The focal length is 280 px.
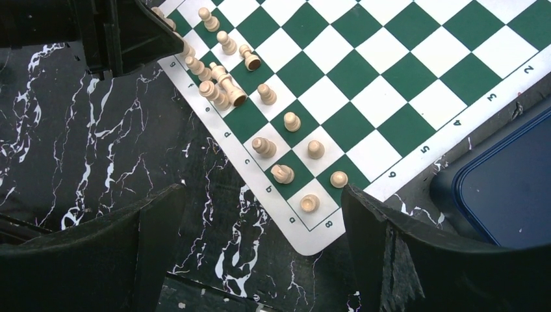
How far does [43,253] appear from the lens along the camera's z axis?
6.1cm

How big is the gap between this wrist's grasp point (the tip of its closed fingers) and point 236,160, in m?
0.150

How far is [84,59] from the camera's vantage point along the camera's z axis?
21.4cm

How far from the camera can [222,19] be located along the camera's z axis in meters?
0.317

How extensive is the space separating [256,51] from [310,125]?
0.102m

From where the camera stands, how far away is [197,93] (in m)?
0.313

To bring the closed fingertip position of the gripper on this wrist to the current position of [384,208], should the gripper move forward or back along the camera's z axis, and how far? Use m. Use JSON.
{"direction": "back", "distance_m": 0.043}

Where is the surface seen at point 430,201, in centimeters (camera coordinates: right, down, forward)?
(13.9, 3.8, 25.1)

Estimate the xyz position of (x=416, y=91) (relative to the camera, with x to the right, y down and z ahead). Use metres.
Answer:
(0.131, -0.063, 0.262)

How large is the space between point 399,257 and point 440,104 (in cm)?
22.2

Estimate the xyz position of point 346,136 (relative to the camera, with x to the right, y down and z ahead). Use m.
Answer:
(0.068, -0.021, 0.272)

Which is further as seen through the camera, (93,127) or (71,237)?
(93,127)

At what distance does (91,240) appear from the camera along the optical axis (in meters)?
0.077

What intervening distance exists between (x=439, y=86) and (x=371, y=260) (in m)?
0.218

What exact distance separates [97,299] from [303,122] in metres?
0.233

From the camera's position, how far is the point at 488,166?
9.46 inches

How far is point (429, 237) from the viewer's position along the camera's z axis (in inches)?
3.02

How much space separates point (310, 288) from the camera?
265mm

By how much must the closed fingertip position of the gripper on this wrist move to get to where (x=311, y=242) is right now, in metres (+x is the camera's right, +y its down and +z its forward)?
(0.042, 0.062, 0.119)

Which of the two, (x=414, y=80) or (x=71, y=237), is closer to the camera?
(x=71, y=237)

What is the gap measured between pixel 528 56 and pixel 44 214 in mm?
541

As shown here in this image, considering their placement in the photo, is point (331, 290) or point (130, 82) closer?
point (331, 290)

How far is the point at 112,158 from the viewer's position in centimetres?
33.1

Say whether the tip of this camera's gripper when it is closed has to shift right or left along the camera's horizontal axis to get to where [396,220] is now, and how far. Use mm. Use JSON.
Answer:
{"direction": "right", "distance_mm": 48}

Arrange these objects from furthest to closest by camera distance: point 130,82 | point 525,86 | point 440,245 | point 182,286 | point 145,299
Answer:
point 130,82
point 182,286
point 525,86
point 145,299
point 440,245

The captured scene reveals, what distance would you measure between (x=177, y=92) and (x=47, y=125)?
0.188 m

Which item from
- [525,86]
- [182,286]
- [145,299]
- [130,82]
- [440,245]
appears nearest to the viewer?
[440,245]
